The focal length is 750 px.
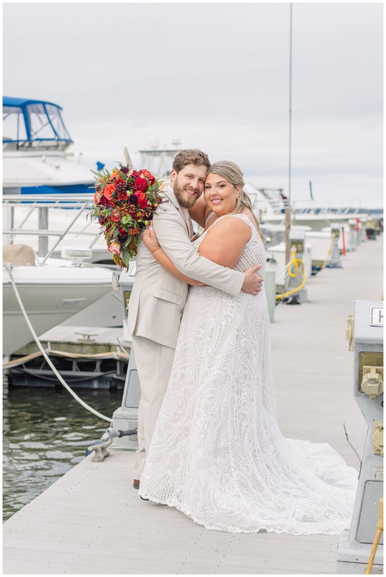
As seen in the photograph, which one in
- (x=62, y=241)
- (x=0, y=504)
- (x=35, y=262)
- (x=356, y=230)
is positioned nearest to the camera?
(x=0, y=504)

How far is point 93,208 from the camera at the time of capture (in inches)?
154

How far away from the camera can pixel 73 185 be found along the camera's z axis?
1966 centimetres

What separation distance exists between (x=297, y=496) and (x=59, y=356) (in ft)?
22.7

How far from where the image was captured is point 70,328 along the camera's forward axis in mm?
11805

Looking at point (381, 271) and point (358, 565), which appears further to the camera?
point (381, 271)

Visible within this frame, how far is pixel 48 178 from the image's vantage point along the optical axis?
19891mm

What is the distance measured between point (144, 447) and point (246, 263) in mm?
1160

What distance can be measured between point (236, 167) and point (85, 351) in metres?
7.00

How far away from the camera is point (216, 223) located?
3.87 metres

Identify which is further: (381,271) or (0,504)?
(381,271)

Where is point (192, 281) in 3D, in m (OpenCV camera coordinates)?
(0.00, -0.04, 3.88)

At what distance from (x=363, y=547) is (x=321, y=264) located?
1821cm

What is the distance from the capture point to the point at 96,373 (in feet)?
33.4

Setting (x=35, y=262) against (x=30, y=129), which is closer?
(x=35, y=262)

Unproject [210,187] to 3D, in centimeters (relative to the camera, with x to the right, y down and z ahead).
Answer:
(9, -52, 391)

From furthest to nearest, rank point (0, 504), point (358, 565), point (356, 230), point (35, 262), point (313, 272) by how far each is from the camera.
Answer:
point (356, 230) → point (313, 272) → point (35, 262) → point (0, 504) → point (358, 565)

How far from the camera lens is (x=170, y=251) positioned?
151 inches

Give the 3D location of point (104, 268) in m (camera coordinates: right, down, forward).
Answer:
(-1.29, -0.29, 10.91)

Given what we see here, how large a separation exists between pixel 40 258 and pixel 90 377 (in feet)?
6.87

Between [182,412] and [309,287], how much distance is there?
1243cm

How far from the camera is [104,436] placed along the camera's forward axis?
4.81m

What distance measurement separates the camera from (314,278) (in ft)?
58.5
